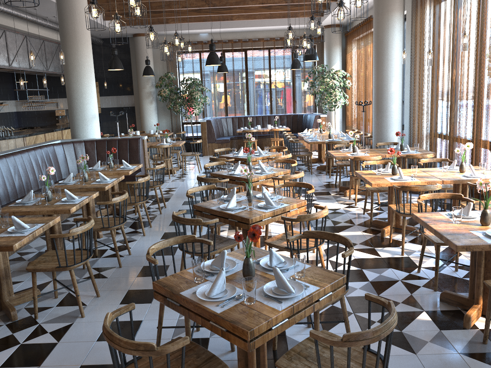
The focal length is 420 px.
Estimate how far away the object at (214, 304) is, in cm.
242.3
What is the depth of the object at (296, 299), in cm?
241.9
